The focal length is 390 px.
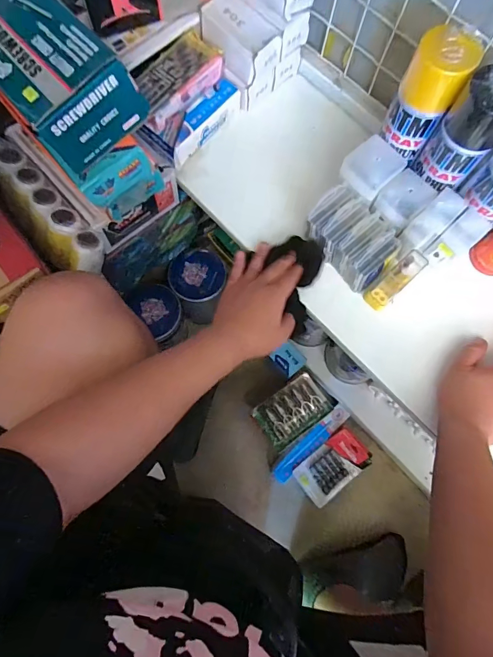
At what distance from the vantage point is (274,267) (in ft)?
1.70

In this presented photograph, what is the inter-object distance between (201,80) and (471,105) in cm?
35.6

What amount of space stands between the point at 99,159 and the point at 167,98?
5.70 inches

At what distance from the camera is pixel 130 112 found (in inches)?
17.78

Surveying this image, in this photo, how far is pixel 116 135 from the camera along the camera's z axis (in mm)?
460

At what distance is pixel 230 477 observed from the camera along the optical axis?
788mm

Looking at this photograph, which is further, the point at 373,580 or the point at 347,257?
the point at 373,580

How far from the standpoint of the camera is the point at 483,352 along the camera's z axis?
505 mm

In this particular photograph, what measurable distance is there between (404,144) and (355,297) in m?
0.20

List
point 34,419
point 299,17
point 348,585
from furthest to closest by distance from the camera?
point 348,585, point 299,17, point 34,419

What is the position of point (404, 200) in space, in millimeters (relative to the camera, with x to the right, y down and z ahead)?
(198, -161, 485)

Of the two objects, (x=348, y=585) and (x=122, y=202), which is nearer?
(x=122, y=202)

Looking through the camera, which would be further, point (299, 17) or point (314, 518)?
point (314, 518)

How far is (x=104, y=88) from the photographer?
0.41 metres

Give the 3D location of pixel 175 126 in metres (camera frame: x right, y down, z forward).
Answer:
(-0.103, -0.295, 0.560)

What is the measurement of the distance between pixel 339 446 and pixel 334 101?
25.31 inches

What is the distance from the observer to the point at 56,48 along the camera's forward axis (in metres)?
0.42

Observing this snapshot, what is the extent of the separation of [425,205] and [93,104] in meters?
0.40

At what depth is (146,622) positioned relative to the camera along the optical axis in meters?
0.26

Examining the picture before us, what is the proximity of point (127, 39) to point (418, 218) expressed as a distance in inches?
18.31

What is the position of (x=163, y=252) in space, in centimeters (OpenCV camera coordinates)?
(-14.9, -13.6, 69.0)

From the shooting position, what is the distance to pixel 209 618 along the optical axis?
321mm

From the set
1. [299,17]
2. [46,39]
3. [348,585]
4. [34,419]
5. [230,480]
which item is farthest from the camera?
[230,480]
